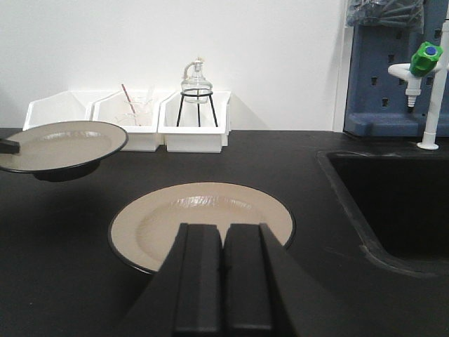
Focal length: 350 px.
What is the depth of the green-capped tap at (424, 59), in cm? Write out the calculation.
Physical span ~ 4.1 cm
Endpoints: (415, 52), (434, 67)
Span in the image = sqrt((434 - 415)**2 + (67 - 52)**2) = 24 px
Distance = focal length * physical span / span in the image = 350 * 4.1 / 24 = 59.8 cm
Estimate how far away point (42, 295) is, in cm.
37.6
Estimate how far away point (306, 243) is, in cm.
46.0
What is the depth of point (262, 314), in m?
0.08
